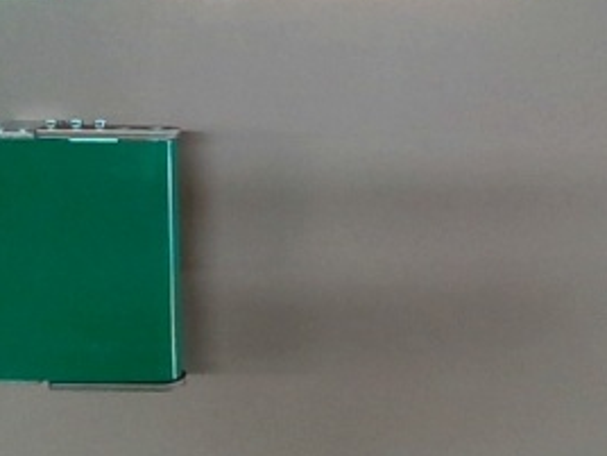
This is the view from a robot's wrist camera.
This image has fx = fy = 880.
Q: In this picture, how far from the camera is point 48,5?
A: 21.9 inches
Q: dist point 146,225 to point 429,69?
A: 8.1 inches
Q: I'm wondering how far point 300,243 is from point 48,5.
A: 8.8 inches
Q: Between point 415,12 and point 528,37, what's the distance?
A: 2.9 inches
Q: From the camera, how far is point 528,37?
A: 21.8 inches
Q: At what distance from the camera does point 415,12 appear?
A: 21.7 inches
